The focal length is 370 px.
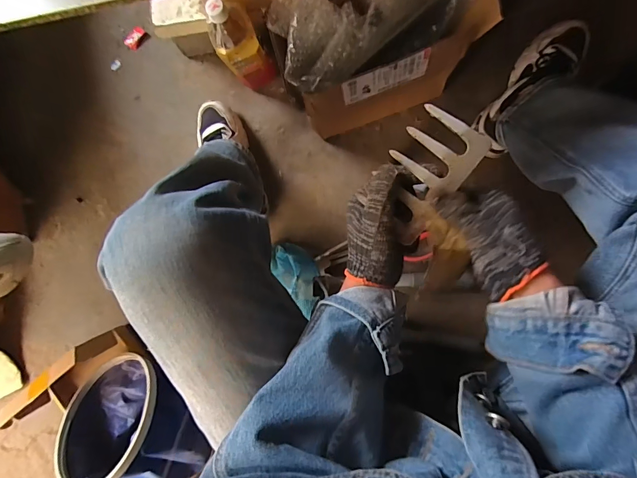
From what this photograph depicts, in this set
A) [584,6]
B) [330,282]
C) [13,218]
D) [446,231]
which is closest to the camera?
[446,231]

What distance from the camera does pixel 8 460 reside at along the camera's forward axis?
0.837m

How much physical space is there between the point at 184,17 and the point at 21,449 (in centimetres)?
98.7

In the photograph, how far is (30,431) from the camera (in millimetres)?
822

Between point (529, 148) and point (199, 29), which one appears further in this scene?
point (199, 29)

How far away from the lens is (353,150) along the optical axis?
769 mm

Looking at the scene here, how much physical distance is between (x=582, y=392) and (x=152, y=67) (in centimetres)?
91.6

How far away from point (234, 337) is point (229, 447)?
9.1 centimetres

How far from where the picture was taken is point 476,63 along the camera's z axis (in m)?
0.729

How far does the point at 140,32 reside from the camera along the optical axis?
0.809 meters

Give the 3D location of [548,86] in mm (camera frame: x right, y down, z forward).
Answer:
(363, -240, 588)

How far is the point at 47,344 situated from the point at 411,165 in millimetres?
918

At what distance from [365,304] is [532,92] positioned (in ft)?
1.623

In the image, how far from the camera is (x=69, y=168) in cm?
83.8

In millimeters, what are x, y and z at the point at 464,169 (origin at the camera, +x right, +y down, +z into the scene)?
(138, -66, 352)

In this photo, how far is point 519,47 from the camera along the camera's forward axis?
69.3 cm

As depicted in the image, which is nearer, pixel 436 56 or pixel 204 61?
pixel 436 56

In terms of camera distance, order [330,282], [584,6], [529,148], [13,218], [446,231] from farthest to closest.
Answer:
[13,218] > [584,6] > [529,148] > [330,282] > [446,231]

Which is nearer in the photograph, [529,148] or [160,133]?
[529,148]

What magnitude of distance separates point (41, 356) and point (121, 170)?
0.463 m

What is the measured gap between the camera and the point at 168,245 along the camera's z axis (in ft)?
1.018

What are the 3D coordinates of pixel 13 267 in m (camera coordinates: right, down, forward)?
(-0.418, 0.039, 0.510)

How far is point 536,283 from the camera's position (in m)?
0.332
